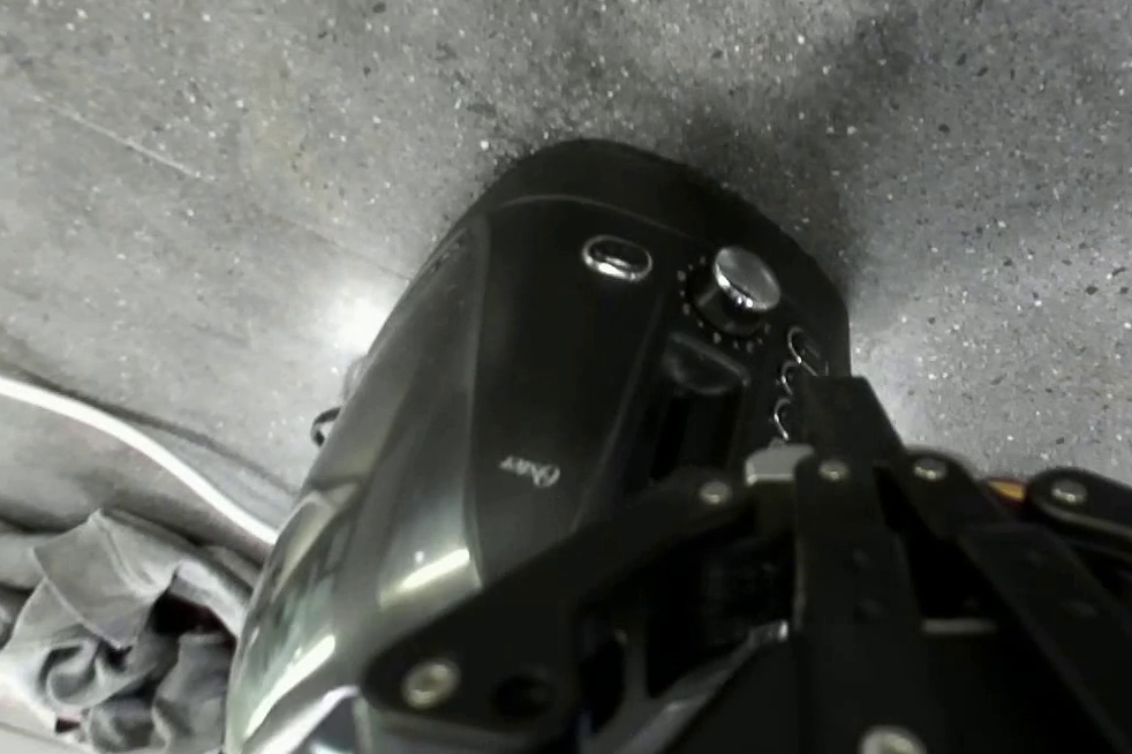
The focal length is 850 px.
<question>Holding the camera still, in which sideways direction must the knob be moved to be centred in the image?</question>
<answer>left</answer>
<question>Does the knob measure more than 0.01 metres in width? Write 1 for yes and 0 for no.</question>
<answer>1</answer>
